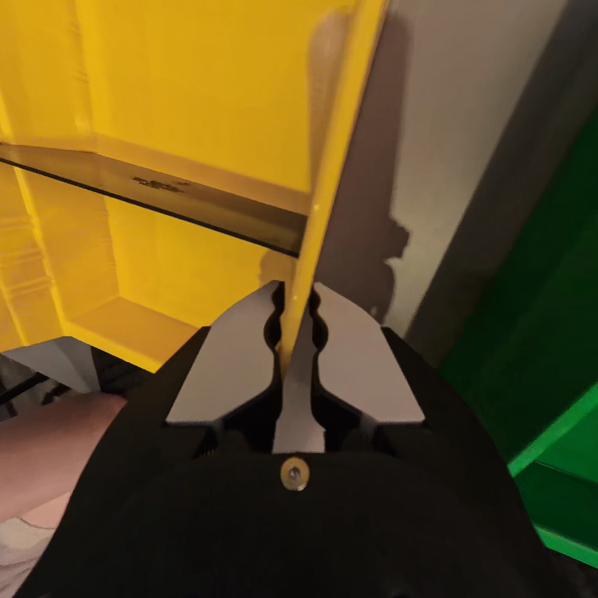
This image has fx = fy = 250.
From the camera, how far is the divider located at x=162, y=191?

13.9 centimeters.

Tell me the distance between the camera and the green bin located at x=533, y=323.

9.5 centimeters.

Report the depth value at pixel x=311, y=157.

15.0 centimeters.

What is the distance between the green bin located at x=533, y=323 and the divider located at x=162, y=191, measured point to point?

18.4 centimeters.

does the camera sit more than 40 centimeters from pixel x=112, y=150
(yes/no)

No.

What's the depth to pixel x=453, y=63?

11.7 centimeters.

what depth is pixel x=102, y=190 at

11.8 centimeters.

